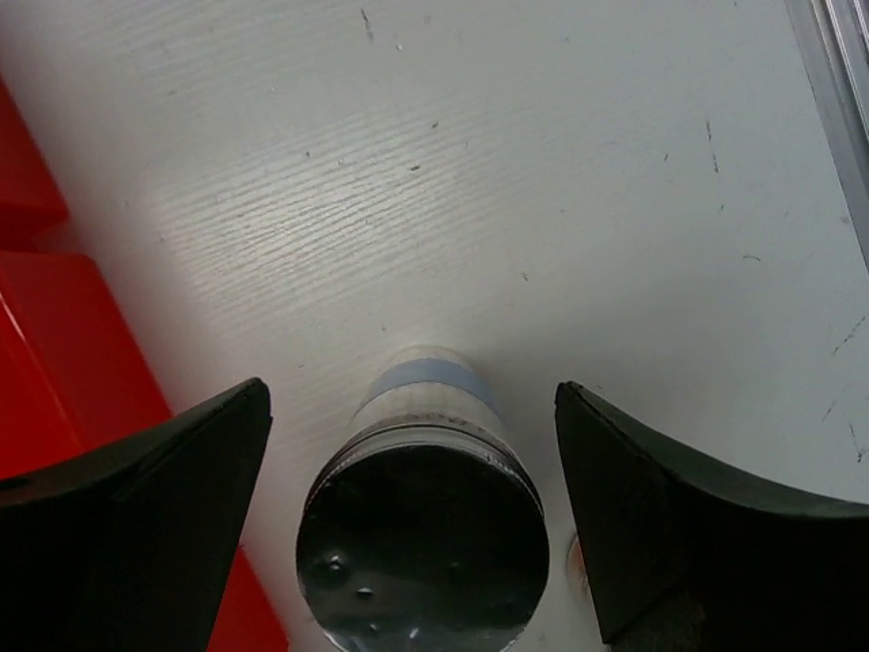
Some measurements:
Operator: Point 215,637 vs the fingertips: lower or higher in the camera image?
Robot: Lower.
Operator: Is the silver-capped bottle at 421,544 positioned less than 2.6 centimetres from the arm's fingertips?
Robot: No.
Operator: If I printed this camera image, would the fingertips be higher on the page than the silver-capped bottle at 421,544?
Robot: Yes.
